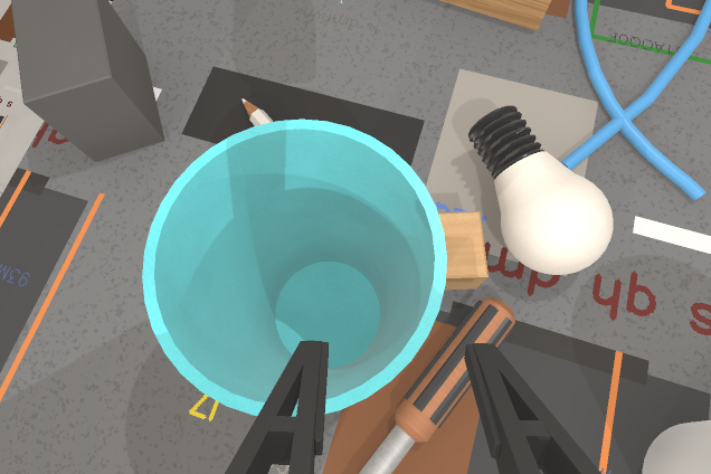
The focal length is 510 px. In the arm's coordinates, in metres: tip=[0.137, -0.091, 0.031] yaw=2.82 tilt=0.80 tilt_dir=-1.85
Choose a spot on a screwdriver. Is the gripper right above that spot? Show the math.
Screwdriver: at (441, 384)
Going straight down, the gripper lands at: (391, 355)
Gap right in the picture ≈ 0.023 m
Gap up in the picture ≈ -0.006 m
Picture right, in the arm's axes = (cos(yaw), sin(yaw)) = (cos(2.82), sin(2.82)) = (-0.949, 0.316)
Picture up, in the arm's axes = (-sin(yaw), cos(yaw)) = (-0.316, -0.949)
Move = gap right × picture right + gap up × picture up = 0.023 × (-0.949, 0.316) + (-0.006) × (-0.316, -0.949) = (-0.020, 0.013) m
New position = tip + move = (0.137, -0.091) + (-0.020, 0.013) = (0.117, -0.078) m
Distance to move = √((-0.020)² + 0.013²) = 0.024 m
Lined up (within 0.02 m)? 0.024 ≥ 0.02, so no
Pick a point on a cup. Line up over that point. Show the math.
Cup: at (294, 263)
Going straight down, the gripper lands at: (391, 355)
Gap right in the picture ≈ -0.039 m
Gap up in the picture ≈ 0.044 m
Picture right, in the arm's axes = (cos(yaw), sin(yaw)) = (cos(2.82), sin(2.82)) = (-0.949, 0.316)
Picture up, in the arm's axes = (-sin(yaw), cos(yaw)) = (-0.316, -0.949)
Move = gap right × picture right + gap up × picture up = -0.039 × (-0.949, 0.316) + 0.044 × (-0.316, -0.949) = (0.023, -0.054) m
New position = tip + move = (0.137, -0.091) + (0.023, -0.054) = (0.160, -0.145) m
Distance to move = √(0.023² + (-0.054)²) = 0.059 m
Lined up before the move (within 0.02 m)? 0.059 ≥ 0.02, so no
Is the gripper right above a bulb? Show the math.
Bulb: at (541, 198)
Going straight down, the gripper lands at: (391, 355)
Gap right in the picture ≈ 0.064 m
Gap up in the picture ≈ 0.065 m
Picture right, in the arm's axes = (cos(yaw), sin(yaw)) = (cos(2.82), sin(2.82)) = (-0.949, 0.316)
Picture up, in the arm's axes = (-sin(yaw), cos(yaw)) = (-0.316, -0.949)
Move = gap right × picture right + gap up × picture up = 0.064 × (-0.949, 0.316) + 0.065 × (-0.316, -0.949) = (-0.081, -0.041) m
New position = tip + move = (0.137, -0.091) + (-0.081, -0.041) = (0.056, -0.132) m
Distance to move = √((-0.081)² + (-0.041)²) = 0.091 m
Lined up (within 0.02 m)? 0.091 ≥ 0.02, so no
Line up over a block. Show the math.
Block: at (464, 249)
Going straight down, the gripper lands at: (391, 355)
Gap right in the picture ≈ 0.034 m
Gap up in the picture ≈ 0.046 m
Picture right, in the arm's axes = (cos(yaw), sin(yaw)) = (cos(2.82), sin(2.82)) = (-0.949, 0.316)
Picture up, in the arm's axes = (-sin(yaw), cos(yaw)) = (-0.316, -0.949)
Move = gap right × picture right + gap up × picture up = 0.034 × (-0.949, 0.316) + 0.046 × (-0.316, -0.949) = (-0.047, -0.033) m
New position = tip + move = (0.137, -0.091) + (-0.047, -0.033) = (0.090, -0.124) m
Distance to move = √((-0.047)² + (-0.033)²) = 0.057 m
Lined up before the move (within 0.02 m)? 0.057 ≥ 0.02, so no
